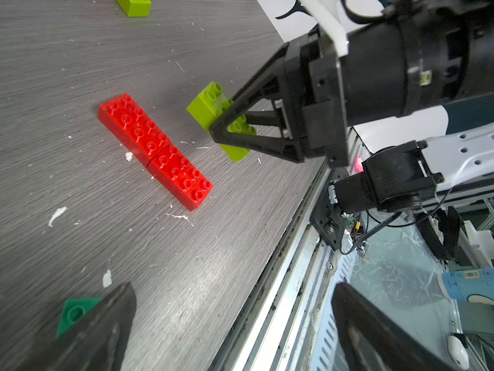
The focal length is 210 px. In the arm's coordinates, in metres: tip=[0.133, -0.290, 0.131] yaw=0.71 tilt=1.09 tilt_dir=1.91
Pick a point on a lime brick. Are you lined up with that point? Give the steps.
Lime brick: pixel (211, 103)
Spot straight below the gripper: (152, 298)
Offset right in the image ≈ -0.002 m
Offset up in the image ≈ 0.134 m
Image right, in the arm's axes = (cos(yaw), sin(yaw)) = (cos(0.71), sin(0.71)) = (0.758, 0.652)
Image up, in the arm's axes = (-sin(yaw), cos(yaw)) = (-0.652, 0.758)
Move = offset right × image right + offset up × image up = -0.002 × (0.758, 0.652) + 0.134 × (-0.652, 0.758) = (-0.089, 0.100) m
Goal = tip + move = (0.133, -0.290) + (-0.089, 0.100) = (0.044, -0.190) m
Distance to move = √((-0.089)² + 0.100²) = 0.134 m
Lined up (within 0.02 m)? 0.134 ≥ 0.02, so no
